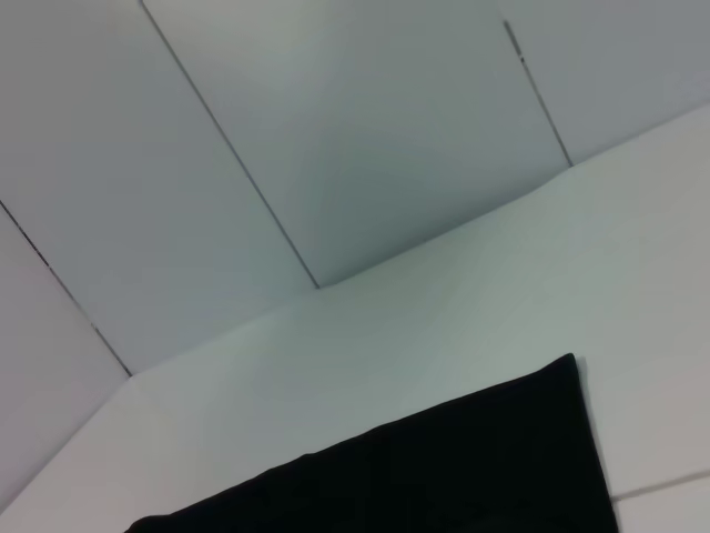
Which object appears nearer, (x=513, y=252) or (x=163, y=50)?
(x=513, y=252)

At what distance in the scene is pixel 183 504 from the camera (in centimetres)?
63.8

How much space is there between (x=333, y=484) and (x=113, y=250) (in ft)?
2.348

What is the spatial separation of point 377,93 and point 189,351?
55.3cm

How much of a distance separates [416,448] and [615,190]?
40.7cm

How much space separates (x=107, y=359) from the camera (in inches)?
46.35

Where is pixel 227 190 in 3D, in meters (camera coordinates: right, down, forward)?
(-0.199, -0.116, 1.000)

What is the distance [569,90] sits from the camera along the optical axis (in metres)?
0.841

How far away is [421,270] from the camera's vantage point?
0.869 meters

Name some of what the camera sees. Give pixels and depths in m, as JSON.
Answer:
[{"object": "black shirt", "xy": [444, 468], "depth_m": 0.459}]

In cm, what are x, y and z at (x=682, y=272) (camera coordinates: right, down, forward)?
(24.7, 0.3, 52.1)

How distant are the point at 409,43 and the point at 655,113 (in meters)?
0.315

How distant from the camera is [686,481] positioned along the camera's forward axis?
0.340 metres

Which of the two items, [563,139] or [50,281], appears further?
[50,281]

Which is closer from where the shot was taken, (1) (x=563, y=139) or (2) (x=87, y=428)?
(1) (x=563, y=139)

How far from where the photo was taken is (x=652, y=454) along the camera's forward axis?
370 millimetres

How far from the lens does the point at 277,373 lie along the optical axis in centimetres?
82.0

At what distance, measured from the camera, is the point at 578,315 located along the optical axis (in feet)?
1.803
